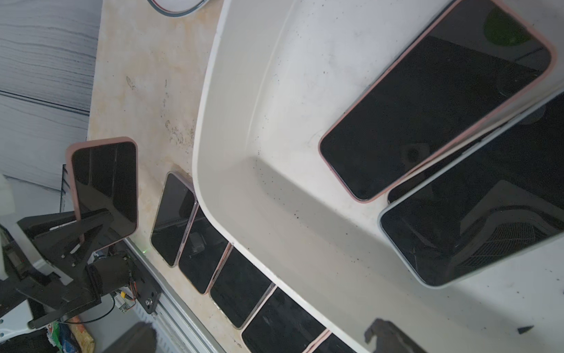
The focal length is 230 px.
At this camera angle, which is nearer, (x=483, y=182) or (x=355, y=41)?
(x=483, y=182)

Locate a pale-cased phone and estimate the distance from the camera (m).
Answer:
(494, 189), 0.177 m

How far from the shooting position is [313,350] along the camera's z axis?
27.8 centimetres

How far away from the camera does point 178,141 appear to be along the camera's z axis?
35.4 cm

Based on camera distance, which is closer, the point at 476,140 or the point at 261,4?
the point at 476,140

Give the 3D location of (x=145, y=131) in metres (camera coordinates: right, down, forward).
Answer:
(-0.238, -0.072, 0.389)

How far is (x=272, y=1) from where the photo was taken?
0.682ft

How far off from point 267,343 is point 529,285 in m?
0.280

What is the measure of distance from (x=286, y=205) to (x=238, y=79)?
0.449ft

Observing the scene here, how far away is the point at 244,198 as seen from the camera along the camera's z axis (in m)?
0.259

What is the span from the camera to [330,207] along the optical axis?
25.3cm

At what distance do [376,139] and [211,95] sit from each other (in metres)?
0.154

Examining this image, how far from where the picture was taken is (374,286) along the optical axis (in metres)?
0.227

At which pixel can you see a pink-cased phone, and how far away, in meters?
(436, 95), 0.186 meters

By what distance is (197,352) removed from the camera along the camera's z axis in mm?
380

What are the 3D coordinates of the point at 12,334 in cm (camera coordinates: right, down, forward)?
(-38.7, 21.1, 28.7)

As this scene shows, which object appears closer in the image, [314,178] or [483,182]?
[483,182]

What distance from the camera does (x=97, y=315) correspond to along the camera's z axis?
536 millimetres

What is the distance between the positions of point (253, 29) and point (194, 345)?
455 mm
